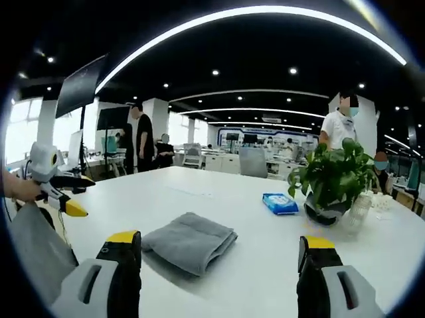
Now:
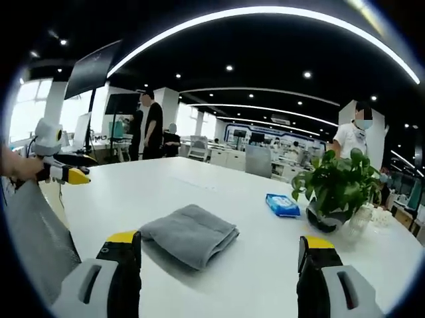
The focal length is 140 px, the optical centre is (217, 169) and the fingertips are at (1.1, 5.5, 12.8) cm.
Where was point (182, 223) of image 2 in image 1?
[180, 232]
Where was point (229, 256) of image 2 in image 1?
[229, 260]
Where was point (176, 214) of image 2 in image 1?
[174, 223]
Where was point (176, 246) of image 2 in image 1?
[175, 254]
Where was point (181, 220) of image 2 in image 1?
[178, 229]
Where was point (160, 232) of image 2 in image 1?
[158, 242]
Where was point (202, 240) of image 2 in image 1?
[199, 247]
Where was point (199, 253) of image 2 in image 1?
[197, 259]
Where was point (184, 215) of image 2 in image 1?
[182, 224]
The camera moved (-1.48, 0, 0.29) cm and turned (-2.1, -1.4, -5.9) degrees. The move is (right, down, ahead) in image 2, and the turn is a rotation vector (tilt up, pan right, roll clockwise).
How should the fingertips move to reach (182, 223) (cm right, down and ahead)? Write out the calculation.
In image 1: (180, 232)
Lens distortion: small
Corrected for the turn = (180, 232) rotated by (2.1, 1.4, 5.9) degrees = (178, 222)
Shift in x = 178 - 182 = -4 px, too small to triangulate
Depth ≈ 29.8 cm
Right of the camera ≈ -8.0 cm
Down from the camera ≈ 12.5 cm
From the fingertips = (right, down, depth) - fingertips = (-8.0, 12.5, 29.8) - (1.1, 5.5, 12.8) = (-9.1, 7.0, 17.0) cm
Is that point where the fingertips would close? no
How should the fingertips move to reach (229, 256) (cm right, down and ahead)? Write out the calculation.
In image 1: (229, 260)
Lens distortion: too large to triangulate
Depth ≈ 26.2 cm
Right of the camera ≈ 2.5 cm
Down from the camera ≈ 19.1 cm
From the fingertips = (right, down, depth) - fingertips = (2.5, 19.1, 26.2) - (1.1, 5.5, 12.8) = (1.4, 13.6, 13.4) cm
Is that point where the fingertips would close? no
